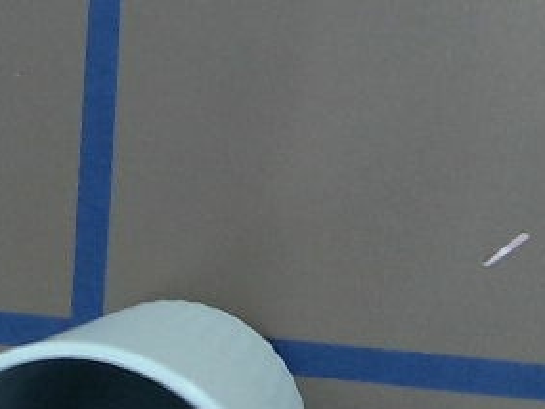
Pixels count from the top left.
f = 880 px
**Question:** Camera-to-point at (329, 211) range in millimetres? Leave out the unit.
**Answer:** 262

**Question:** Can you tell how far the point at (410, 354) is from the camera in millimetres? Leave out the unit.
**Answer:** 263

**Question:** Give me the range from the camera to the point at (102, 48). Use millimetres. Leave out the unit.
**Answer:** 260

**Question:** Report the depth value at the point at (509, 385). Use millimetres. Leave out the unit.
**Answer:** 263

